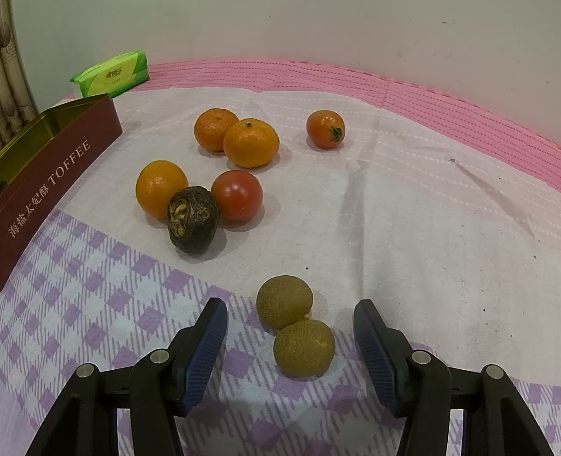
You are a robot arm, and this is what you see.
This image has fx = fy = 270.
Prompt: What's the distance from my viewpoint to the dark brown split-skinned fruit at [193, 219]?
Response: 12.9 cm

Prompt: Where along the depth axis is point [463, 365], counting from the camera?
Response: 9.7 cm

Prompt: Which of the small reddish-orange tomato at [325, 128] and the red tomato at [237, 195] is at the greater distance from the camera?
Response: The small reddish-orange tomato

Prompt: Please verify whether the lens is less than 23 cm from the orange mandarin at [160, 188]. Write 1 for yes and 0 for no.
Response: 1

